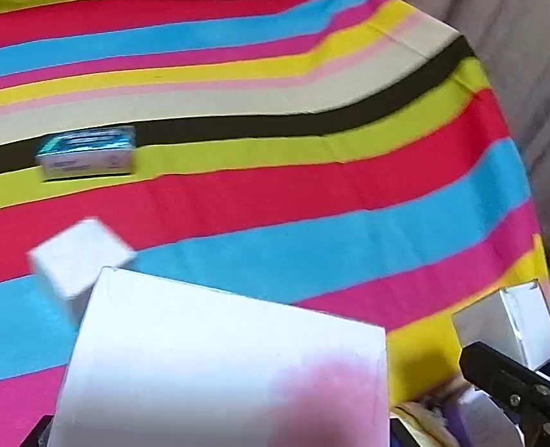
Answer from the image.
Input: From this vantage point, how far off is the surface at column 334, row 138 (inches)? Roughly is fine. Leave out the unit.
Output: 16
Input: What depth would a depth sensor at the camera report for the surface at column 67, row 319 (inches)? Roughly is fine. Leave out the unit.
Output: 7
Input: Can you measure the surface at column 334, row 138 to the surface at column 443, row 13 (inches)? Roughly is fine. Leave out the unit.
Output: 14
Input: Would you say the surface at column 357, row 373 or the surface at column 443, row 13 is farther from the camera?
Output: surface at column 443, row 13
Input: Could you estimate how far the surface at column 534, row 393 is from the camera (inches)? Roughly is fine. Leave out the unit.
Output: 4
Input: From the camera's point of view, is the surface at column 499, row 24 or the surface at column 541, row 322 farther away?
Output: surface at column 499, row 24
